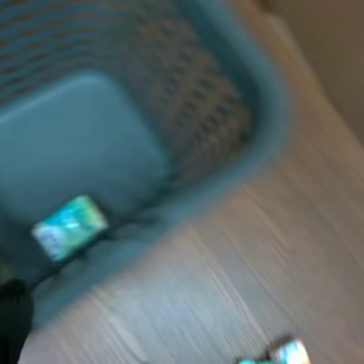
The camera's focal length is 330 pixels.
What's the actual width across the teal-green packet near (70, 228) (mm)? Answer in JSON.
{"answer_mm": 59}

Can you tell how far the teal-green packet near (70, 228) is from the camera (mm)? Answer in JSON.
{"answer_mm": 427}

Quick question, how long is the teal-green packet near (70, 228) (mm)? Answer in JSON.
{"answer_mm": 86}

